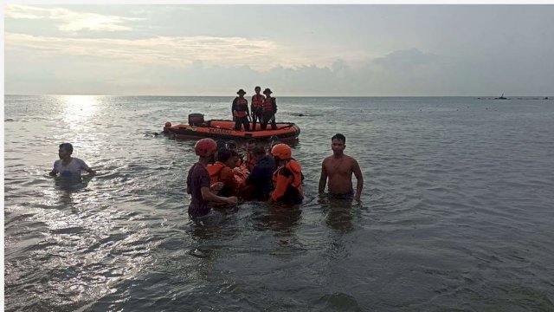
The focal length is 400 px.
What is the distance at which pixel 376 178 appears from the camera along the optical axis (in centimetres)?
1234

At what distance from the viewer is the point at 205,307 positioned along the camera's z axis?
180 inches

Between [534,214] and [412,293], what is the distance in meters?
5.08

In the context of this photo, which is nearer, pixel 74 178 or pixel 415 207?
pixel 415 207

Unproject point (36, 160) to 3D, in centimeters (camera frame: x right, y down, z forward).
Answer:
(-913, 18, 1513)

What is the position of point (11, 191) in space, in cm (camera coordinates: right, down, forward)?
(-666, 90, 999)

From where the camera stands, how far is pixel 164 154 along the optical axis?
1711 centimetres

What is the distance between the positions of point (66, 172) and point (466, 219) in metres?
10.2

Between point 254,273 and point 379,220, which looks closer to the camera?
point 254,273

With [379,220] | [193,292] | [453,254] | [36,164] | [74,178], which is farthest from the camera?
[36,164]

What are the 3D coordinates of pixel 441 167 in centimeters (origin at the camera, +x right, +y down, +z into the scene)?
(588, 42, 1427)

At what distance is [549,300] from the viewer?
15.6 ft

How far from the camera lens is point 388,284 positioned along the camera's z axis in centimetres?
511

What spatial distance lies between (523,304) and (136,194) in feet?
27.2

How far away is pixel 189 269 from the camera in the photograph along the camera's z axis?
552cm

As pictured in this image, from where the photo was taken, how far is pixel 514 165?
48.2 ft

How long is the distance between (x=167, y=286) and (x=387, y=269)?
2.97m

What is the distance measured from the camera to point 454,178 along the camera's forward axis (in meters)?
12.3

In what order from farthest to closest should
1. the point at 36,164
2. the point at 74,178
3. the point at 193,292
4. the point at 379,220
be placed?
the point at 36,164 > the point at 74,178 > the point at 379,220 > the point at 193,292

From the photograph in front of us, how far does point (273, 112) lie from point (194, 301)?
1609 centimetres

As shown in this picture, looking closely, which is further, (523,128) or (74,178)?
(523,128)

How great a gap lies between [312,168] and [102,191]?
687 cm

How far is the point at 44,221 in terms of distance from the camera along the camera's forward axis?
7.60 meters
